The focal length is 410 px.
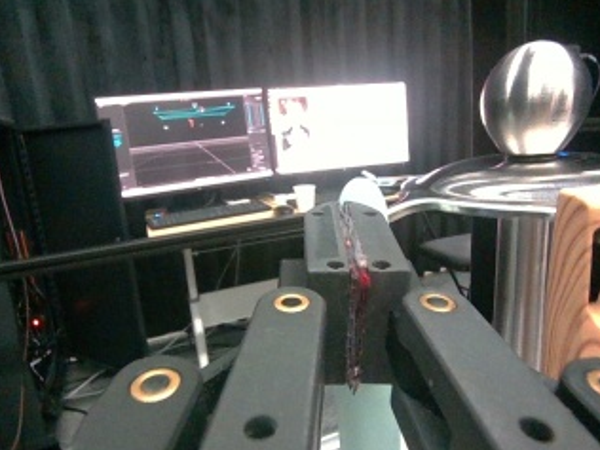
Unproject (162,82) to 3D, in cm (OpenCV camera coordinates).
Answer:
(-61.4, -63.6, 183.7)

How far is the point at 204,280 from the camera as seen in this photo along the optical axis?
1.867m

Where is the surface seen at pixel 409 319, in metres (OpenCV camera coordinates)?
(0.019, 0.016, 0.071)

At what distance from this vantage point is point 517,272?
145mm

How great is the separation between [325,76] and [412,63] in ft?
1.783

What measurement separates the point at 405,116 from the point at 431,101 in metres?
0.700

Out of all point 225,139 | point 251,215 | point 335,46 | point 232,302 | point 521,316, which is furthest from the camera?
point 335,46

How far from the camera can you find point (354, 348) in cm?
8.5

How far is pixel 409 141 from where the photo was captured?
1831 mm

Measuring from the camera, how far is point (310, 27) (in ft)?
6.687

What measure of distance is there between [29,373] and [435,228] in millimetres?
1988

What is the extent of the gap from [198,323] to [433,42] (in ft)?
6.400

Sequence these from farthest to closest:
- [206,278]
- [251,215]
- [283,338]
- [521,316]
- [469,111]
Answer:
[469,111] → [206,278] → [251,215] → [521,316] → [283,338]

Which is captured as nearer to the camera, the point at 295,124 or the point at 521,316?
the point at 521,316

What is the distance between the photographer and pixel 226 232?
1.097m

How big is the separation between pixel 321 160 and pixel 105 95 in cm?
83.5

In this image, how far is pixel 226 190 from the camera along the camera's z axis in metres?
1.663

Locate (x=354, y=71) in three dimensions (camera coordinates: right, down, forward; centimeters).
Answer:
(28.4, -80.9, 216.1)

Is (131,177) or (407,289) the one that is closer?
(407,289)

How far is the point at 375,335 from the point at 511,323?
96mm

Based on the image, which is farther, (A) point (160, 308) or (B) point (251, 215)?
(A) point (160, 308)

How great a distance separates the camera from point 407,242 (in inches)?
92.14

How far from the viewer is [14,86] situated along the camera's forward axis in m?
1.644
